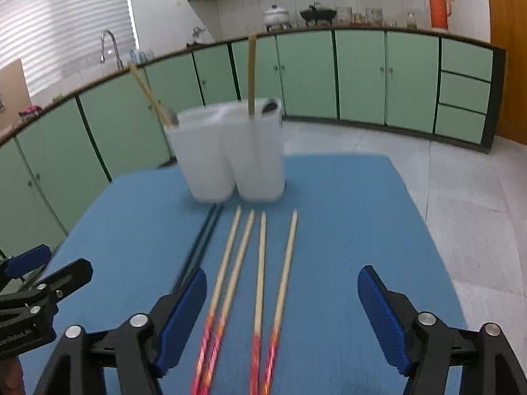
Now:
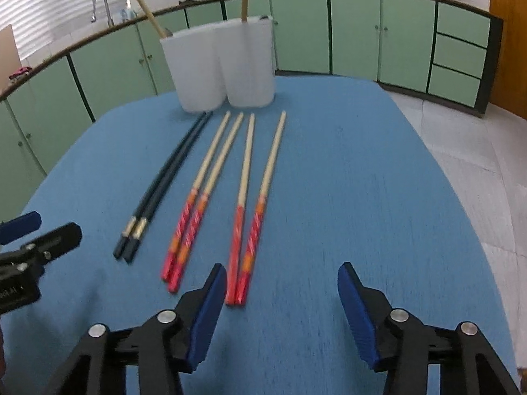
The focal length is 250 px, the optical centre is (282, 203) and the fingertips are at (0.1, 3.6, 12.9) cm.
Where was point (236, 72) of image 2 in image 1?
[246, 168]
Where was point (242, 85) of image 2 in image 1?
[252, 177]
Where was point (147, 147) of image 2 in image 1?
[160, 242]
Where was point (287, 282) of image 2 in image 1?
out of view
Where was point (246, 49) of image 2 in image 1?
[254, 146]
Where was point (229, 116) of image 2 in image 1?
[240, 214]
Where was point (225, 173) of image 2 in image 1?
[240, 291]
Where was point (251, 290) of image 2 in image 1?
out of view
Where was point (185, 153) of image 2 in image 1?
[199, 258]
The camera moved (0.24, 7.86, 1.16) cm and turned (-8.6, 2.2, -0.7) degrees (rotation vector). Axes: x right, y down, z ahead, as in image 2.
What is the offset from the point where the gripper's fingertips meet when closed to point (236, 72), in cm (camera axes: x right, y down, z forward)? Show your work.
Match in image 1: (246, 168)
Lens distortion: too large to triangulate
Depth by eye ≈ 28.8 cm
Right of the camera ≈ -6.0 cm
Down from the camera ≈ -16.9 cm
Offset = (right, down, depth) - fingertips = (-6.0, -16.9, 28.8) - (0.1, 3.6, 12.9) = (-6.1, -20.5, 15.9) cm
Is that point where the fingertips would close? no
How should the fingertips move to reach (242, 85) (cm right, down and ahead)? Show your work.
Match in image 1: (252, 177)
Lens distortion: too large to triangulate
Depth by eye ≈ 30.1 cm
Right of the camera ≈ -5.2 cm
Down from the camera ≈ -15.6 cm
Offset = (right, down, depth) - fingertips = (-5.2, -15.6, 30.1) - (0.1, 3.6, 12.9) = (-5.3, -19.2, 17.2) cm
Is that point where the fingertips would close? no
